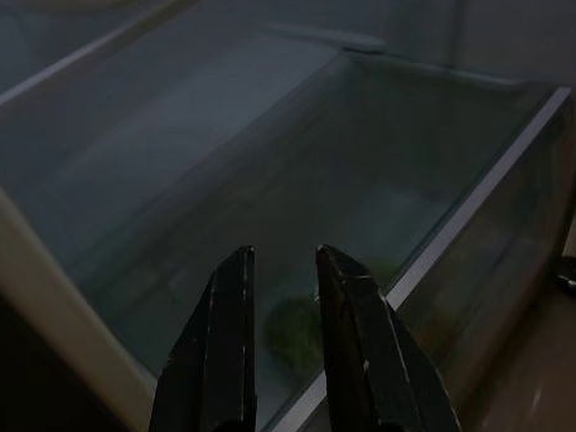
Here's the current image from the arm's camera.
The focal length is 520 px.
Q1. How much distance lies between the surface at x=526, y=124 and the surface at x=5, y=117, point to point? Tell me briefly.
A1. ~45.2 cm

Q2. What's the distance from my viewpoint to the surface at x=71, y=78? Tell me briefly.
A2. 23.4 cm, roughly.

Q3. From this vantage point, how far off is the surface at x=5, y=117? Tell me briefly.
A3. It's roughly 21.5 cm from the lens.

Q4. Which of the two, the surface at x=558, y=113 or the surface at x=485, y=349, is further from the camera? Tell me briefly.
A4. The surface at x=485, y=349 is the more distant one.

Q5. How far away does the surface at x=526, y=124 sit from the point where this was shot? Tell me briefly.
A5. The depth is 49.7 cm.

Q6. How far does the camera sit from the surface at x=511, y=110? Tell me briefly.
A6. Roughly 54.6 cm.

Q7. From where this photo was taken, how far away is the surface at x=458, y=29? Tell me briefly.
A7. The depth is 53.8 cm.

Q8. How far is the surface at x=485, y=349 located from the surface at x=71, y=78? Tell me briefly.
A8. Roughly 56.9 cm in a straight line.

